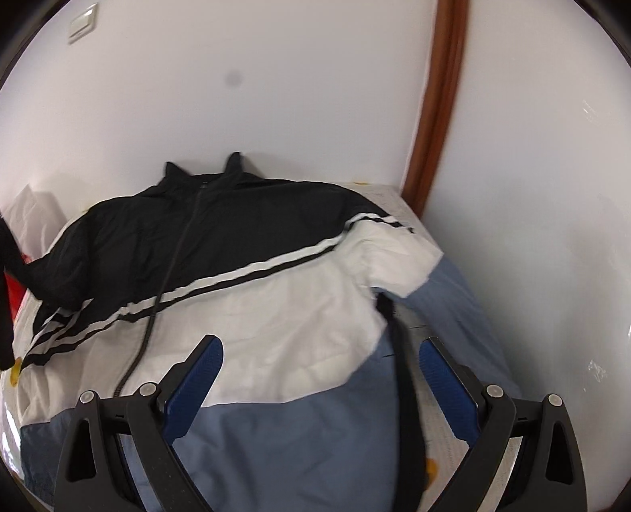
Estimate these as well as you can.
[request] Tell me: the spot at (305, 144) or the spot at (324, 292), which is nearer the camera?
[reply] spot at (324, 292)
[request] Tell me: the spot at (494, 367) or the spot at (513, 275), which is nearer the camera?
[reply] spot at (494, 367)
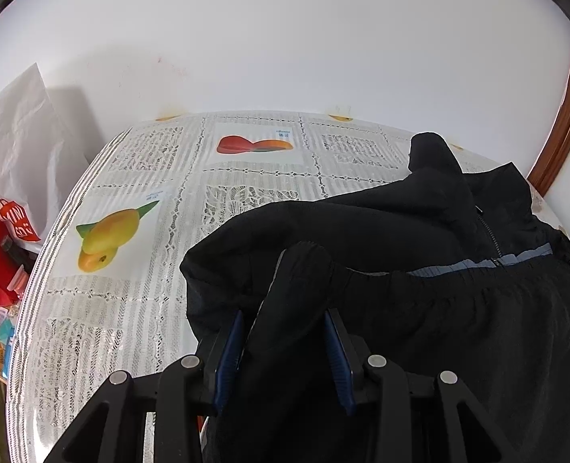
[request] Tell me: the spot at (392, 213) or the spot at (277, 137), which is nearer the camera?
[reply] spot at (392, 213)
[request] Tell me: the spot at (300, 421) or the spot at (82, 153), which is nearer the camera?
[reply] spot at (300, 421)
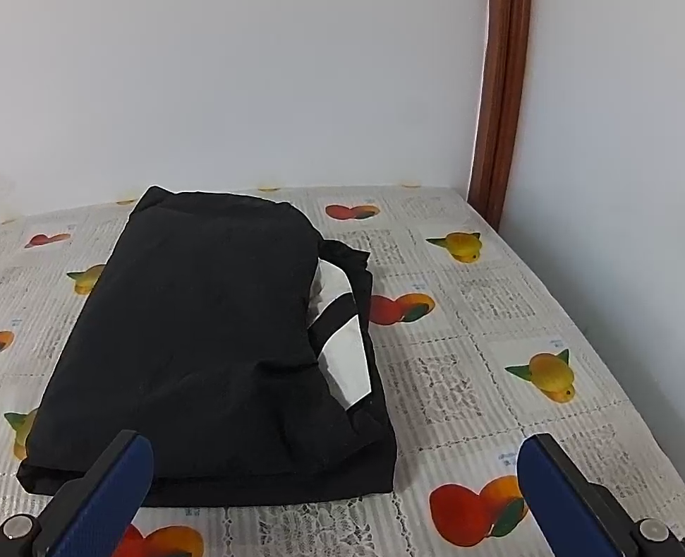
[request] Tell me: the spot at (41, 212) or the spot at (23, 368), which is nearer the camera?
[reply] spot at (23, 368)
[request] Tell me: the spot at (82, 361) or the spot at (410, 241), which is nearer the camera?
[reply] spot at (82, 361)
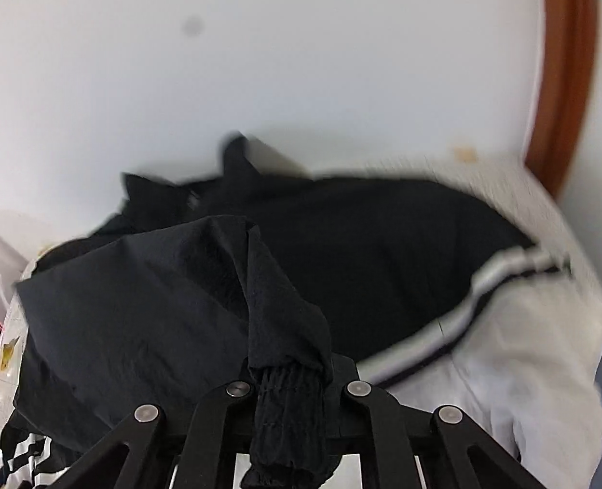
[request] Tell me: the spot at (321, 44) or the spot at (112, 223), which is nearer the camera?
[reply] spot at (321, 44)
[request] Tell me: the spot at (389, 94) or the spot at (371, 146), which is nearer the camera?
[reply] spot at (389, 94)
